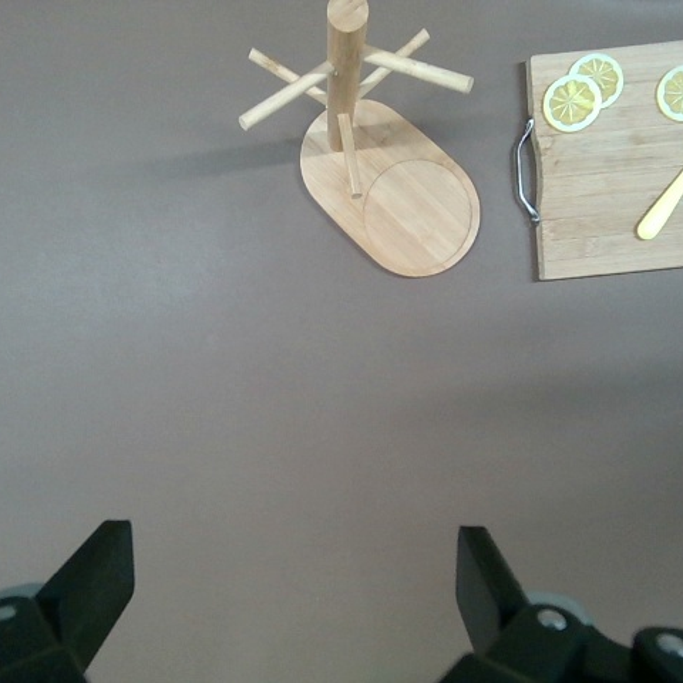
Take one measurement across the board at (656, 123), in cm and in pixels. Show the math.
Physical size ~ 23.6 cm
Edges: (649, 45), (670, 266)
Size in the image = sqrt((670 - 649)**2 + (266 - 45)**2) = 222 px
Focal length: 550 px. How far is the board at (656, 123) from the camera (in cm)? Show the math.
Depth = focal length * physical size / size in the image = 550 * 23.6 / 222 = 58.5 cm
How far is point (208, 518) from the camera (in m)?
0.649
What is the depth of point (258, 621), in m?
0.662
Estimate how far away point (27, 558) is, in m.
0.653
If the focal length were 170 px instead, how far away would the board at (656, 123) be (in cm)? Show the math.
Depth = focal length * physical size / size in the image = 170 * 23.6 / 222 = 18.1 cm
